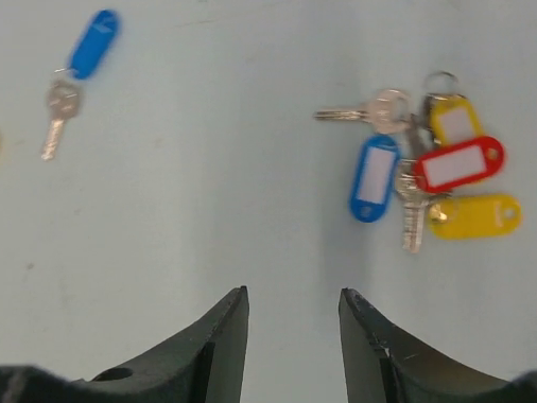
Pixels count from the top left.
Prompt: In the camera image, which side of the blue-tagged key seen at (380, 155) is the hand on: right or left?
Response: Left.

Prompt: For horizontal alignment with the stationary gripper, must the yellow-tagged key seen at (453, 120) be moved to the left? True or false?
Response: True.

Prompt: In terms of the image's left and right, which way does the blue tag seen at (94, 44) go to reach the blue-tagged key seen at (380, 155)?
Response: Right.

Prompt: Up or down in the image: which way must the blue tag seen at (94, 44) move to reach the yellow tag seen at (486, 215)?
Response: Down.

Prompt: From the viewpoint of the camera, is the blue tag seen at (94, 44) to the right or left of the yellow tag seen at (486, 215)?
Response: Left.

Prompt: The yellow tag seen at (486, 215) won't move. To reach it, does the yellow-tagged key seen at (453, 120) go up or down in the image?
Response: Down.

